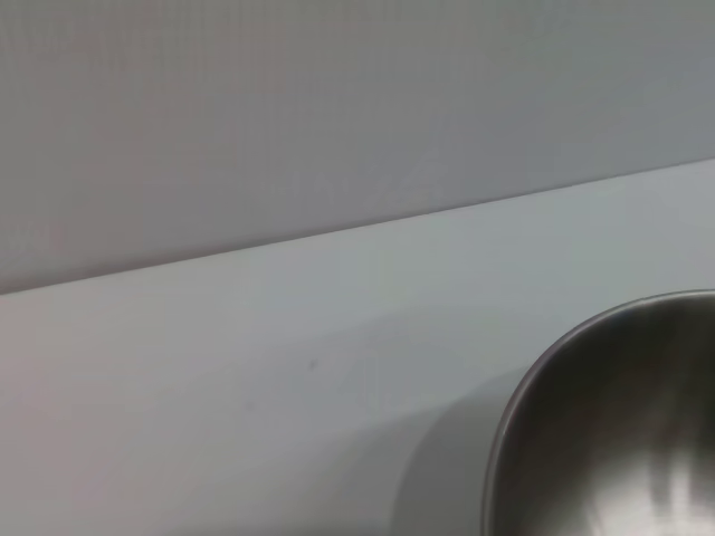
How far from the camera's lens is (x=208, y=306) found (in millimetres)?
367

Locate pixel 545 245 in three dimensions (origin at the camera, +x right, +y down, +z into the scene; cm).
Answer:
(11.5, -1.5, 40.2)

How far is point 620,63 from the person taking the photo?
37.7cm

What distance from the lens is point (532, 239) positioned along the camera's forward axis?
0.41 meters

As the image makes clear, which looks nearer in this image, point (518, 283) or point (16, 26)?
point (16, 26)

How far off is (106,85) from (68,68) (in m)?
0.02

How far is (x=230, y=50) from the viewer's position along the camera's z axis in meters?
0.30

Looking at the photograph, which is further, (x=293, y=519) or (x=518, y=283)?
(x=518, y=283)

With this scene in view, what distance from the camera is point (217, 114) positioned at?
0.33m

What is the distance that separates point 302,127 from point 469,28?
0.311 feet

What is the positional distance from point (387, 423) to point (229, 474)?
0.07 meters

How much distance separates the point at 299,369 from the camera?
0.34 m

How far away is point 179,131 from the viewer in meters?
0.33

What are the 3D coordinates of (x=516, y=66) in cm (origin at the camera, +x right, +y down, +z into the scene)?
(8.7, -10.7, 35.8)

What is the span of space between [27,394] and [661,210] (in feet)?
1.21

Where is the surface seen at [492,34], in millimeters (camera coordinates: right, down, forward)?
(70, -117, 339)

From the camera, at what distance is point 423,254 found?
399mm

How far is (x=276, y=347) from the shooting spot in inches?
13.73

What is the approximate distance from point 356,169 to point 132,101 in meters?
0.12

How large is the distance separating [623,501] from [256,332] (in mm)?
188

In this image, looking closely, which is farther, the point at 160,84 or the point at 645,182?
the point at 645,182
